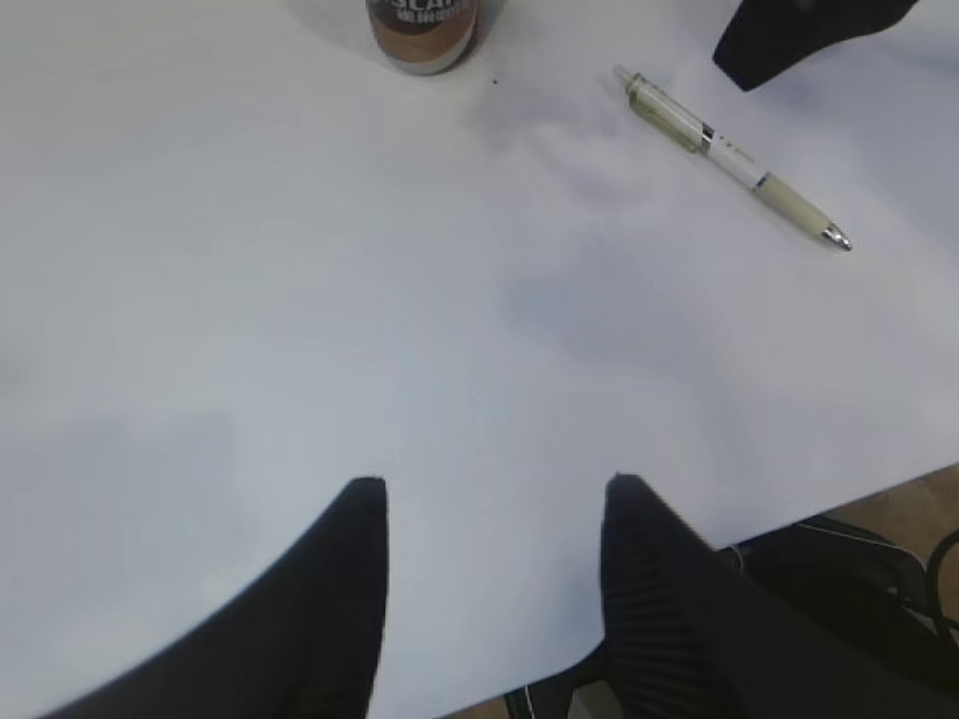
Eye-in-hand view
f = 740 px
In the gripper's frame, the coffee bottle sits relative to its pointing line, up or down, at 0.079 m up.
In the gripper's frame, the beige pen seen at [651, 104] sits relative to its pointing line, up or down, at 0.048 m up.
The approach depth from the fingertips to the coffee bottle is about 0.273 m.
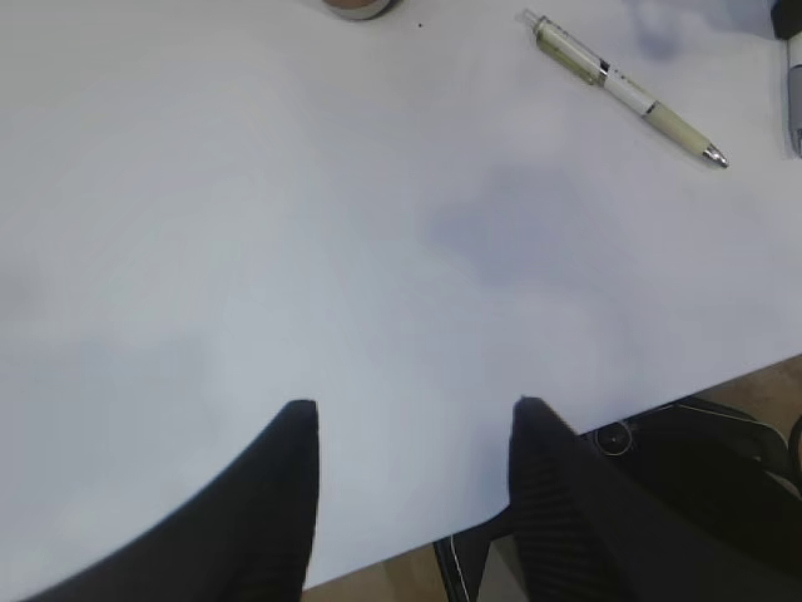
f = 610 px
In the gripper's frame, the beige pen sits relative to its pointing line, up or down, at 0.072 m up.
The approach depth from the fingertips to the beige pen is about 0.286 m.
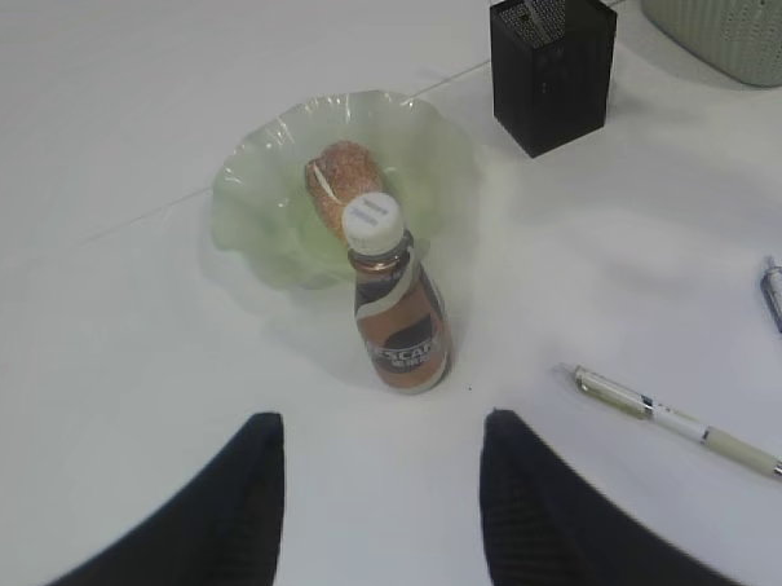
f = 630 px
In the gripper's frame, the pen holder seen at [551, 44] sits relative to its pointing line, up or down, at 0.072 m up.
The approach depth from the fingertips to the beige pen is about 0.251 m.
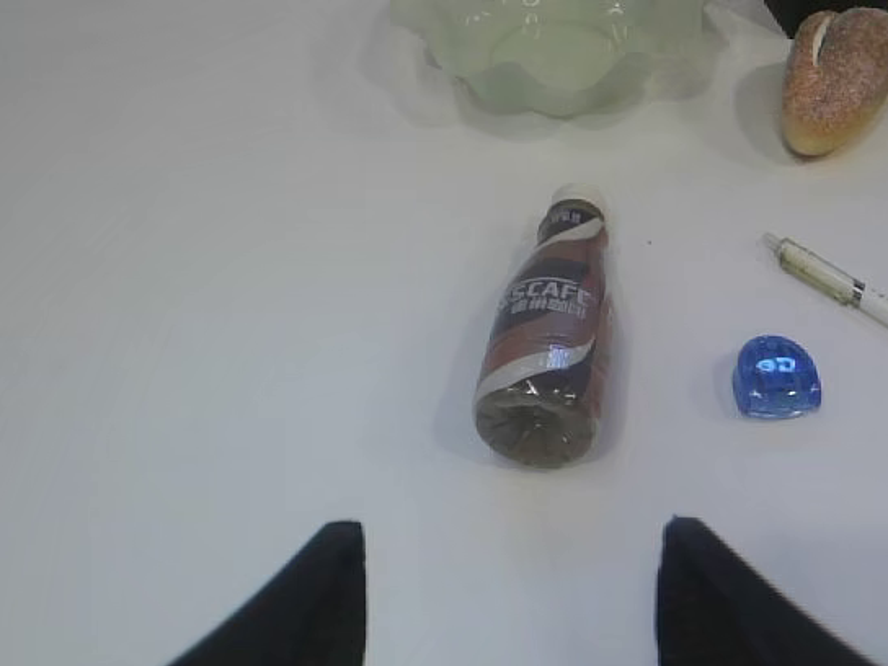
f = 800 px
In the gripper's frame, the bread sits relative to its pointing line, up or down, at 0.069 m up.
The approach depth from the fingertips to the blue pencil sharpener is about 0.249 m.
